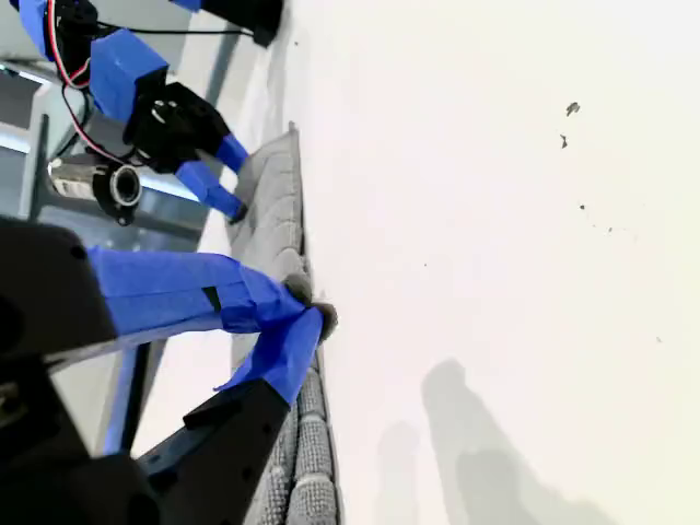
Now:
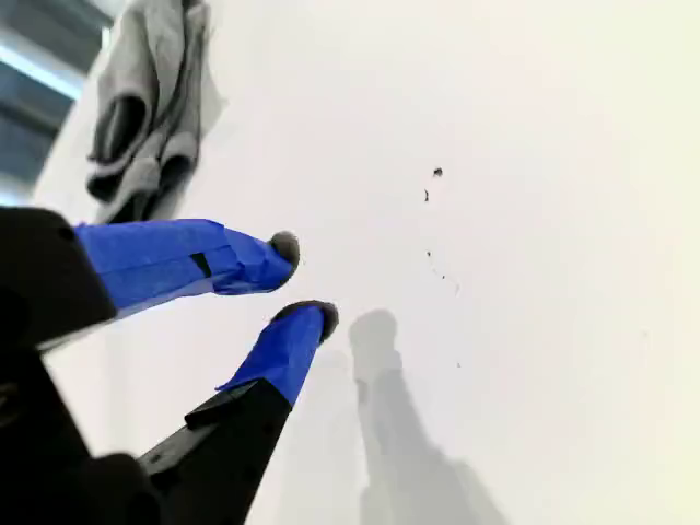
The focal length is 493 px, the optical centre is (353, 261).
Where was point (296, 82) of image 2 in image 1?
[397, 78]
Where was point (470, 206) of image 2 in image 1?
[627, 132]
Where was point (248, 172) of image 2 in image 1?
[358, 180]
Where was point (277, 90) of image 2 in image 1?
[378, 93]
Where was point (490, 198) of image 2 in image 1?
[653, 115]
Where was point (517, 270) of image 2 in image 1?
out of view
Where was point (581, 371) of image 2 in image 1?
out of view
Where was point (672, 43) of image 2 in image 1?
out of view
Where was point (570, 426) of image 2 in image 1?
out of view
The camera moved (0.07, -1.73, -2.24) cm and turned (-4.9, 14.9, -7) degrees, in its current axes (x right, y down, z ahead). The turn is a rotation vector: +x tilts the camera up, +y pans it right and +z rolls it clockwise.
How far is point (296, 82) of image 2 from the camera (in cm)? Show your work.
Match in image 1: (397, 78)
Lens distortion: small
Without the rotation = (397, 78) rotated by (4.9, -14.9, 7) degrees = (293, 26)
Disparity in y = 26 − 82 = -56 px
Pixels from centre = 26 − 261 = -235 px
Depth = (focal length × move down − pixels from centre × move ahead) ÷ disparity = (493 × (-1.73) − (-235) × (-2.24)) ÷ (-56) = (-852.89 − 526.4) ÷ (-56) = -1379.29 ÷ (-56) = 24.6 cm
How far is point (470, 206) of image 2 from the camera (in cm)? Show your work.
Match in image 1: (627, 132)
Lens distortion: small
Without the rotation = (627, 132) rotated by (4.9, -14.9, 7) degrees = (496, 126)
Disparity in y = 126 − 206 = -80 px
Pixels from centre = 126 − 261 = -135 px
Depth = (focal length × move down − pixels from centre × move ahead) ÷ disparity = (493 × (-1.73) − (-135) × (-2.24)) ÷ (-80) = (-852.89 − 302.4) ÷ (-80) = -1155.29 ÷ (-80) = 14.4 cm
